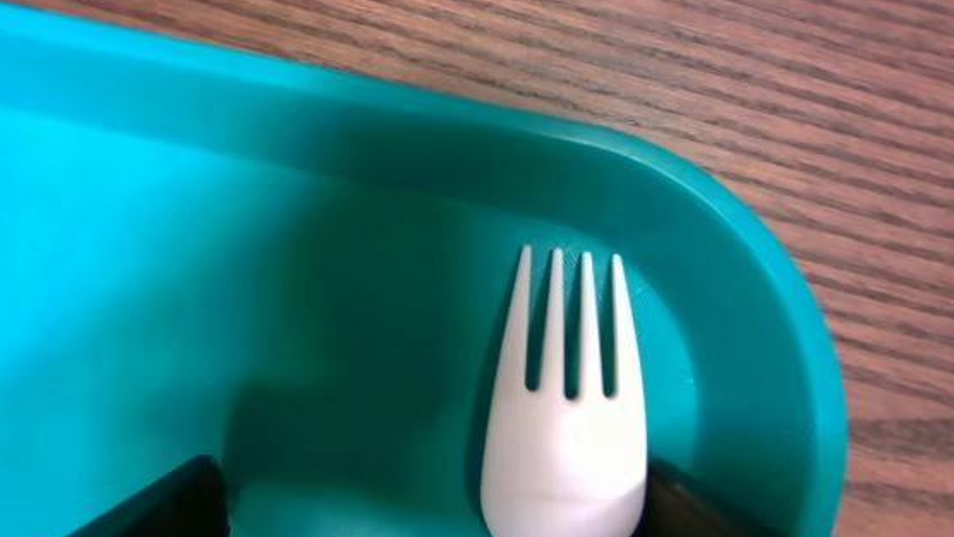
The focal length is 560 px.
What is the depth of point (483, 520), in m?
0.10
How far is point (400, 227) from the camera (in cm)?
9.7
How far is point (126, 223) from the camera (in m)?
0.10
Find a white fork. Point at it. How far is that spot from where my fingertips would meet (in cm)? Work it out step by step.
Where the fingertips would meet: at (426, 488), depth ≈ 9.5 cm
White fork: at (563, 464), depth ≈ 8.7 cm
Forward = object depth − fingertip depth = 8.7 − 9.5 = -0.8 cm
Right of the fingertips ≈ 2.2 cm
Down from the fingertips ≈ -0.7 cm
Total distance = √(forward² + right² + down²) = √((-0.8)² + 2.2² + (-0.7)²) = 2.4 cm
